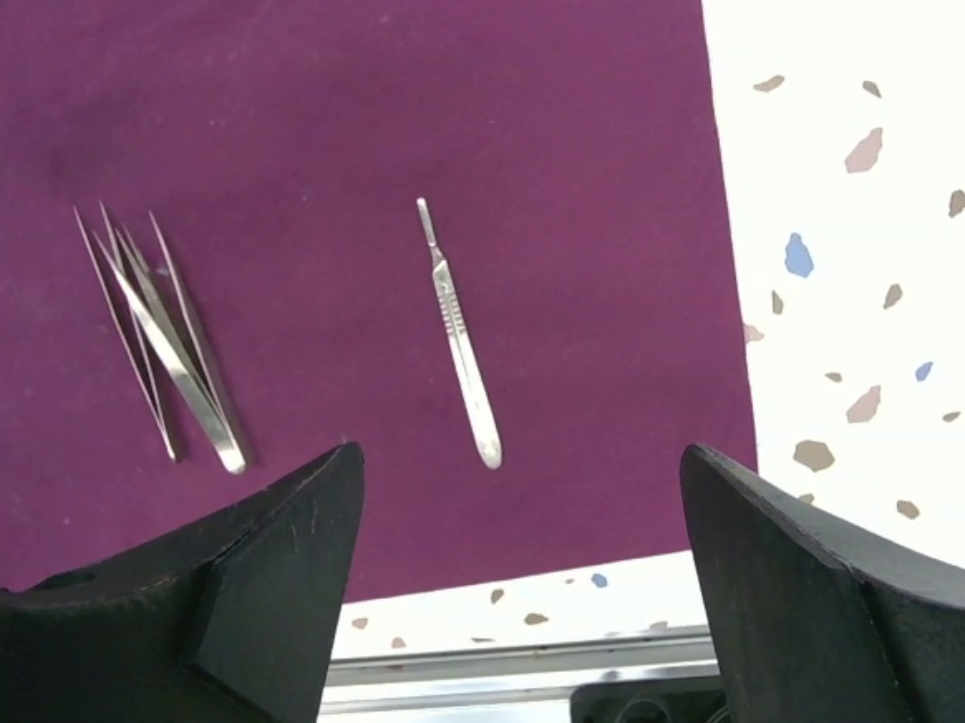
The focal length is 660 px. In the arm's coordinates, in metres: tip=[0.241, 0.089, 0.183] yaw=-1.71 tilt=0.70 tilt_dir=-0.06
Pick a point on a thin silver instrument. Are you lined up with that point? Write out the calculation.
Thin silver instrument: at (483, 423)
Going straight down, the gripper lands at: (547, 355)
Gap right in the picture ≈ -0.032 m
Gap up in the picture ≈ -0.035 m
Picture right, in the arm's axes = (cos(yaw), sin(yaw)) = (cos(-1.71), sin(-1.71)) = (-0.139, -0.990)
Picture up, in the arm's axes = (-sin(yaw), cos(yaw)) = (0.990, -0.139)
Move = gap right × picture right + gap up × picture up = -0.032 × (-0.139, -0.990) + (-0.035) × (0.990, -0.139) = (-0.030, 0.037) m
New position = tip + move = (0.241, 0.089) + (-0.030, 0.037) = (0.211, 0.126) m
Length of the move = √((-0.030)² + 0.037²) = 0.048 m
Lined up (within 0.02 m)? 0.048 ≥ 0.02, so no
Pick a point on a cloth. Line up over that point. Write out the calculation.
Cloth: at (279, 115)
Going straight down, the gripper lands at: (547, 355)
Gap right in the picture ≈ -0.124 m
Gap up in the picture ≈ 0.111 m
Picture right, in the arm's axes = (cos(yaw), sin(yaw)) = (cos(-1.71), sin(-1.71)) = (-0.139, -0.990)
Picture up, in the arm's axes = (-sin(yaw), cos(yaw)) = (0.990, -0.139)
Move = gap right × picture right + gap up × picture up = -0.124 × (-0.139, -0.990) + 0.111 × (0.990, -0.139) = (0.127, 0.107) m
New position = tip + move = (0.241, 0.089) + (0.127, 0.107) = (0.368, 0.196) m
Length of the move = √(0.127² + 0.107²) = 0.166 m
Lined up already (within 0.02 m)? 0.166 ≥ 0.02, so no
